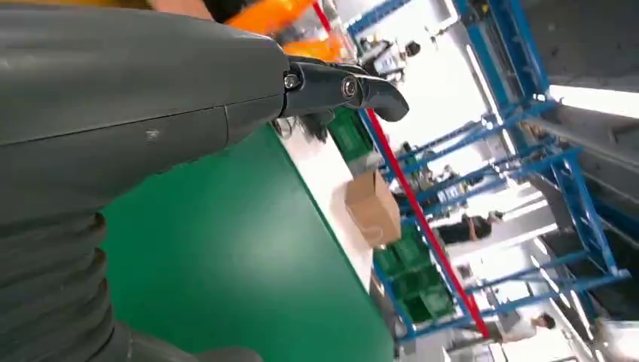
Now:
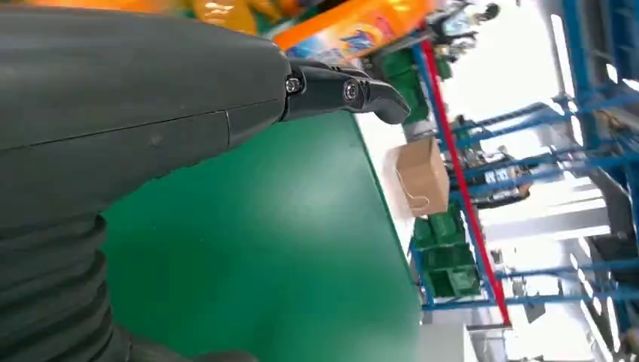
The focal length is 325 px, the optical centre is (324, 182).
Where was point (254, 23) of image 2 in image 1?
hidden
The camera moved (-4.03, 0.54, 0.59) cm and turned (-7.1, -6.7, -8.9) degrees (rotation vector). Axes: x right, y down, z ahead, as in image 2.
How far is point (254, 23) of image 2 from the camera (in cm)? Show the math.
In image 1: hidden, so can't triangulate
Depth ≈ 49.7 cm
